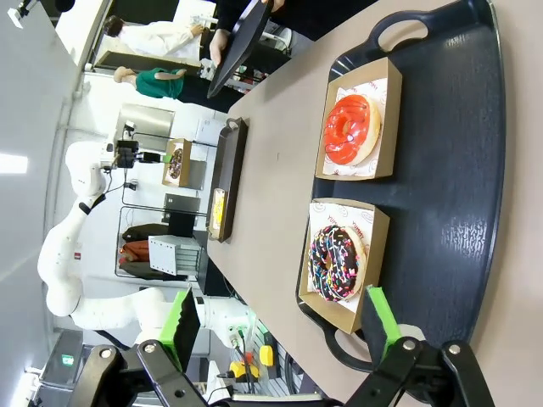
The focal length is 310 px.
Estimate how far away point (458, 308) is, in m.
0.230
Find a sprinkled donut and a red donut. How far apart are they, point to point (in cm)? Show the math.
Sprinkled donut: pixel (336, 264), depth ≈ 35.1 cm
Red donut: pixel (353, 122), depth ≈ 37.0 cm
Offset across the image ≈ 17.7 cm
Depth offset = 37.0 - 35.1 = 1.9 cm
Distance = √(offset across the image² + depth offset²) = √(17.7² + 1.9²) = 17.8 cm
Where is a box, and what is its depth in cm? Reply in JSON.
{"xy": [377, 164], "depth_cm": 32.5}
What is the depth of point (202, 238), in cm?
227.5
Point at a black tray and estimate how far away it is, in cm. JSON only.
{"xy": [439, 198], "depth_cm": 26.8}
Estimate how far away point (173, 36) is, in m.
2.169
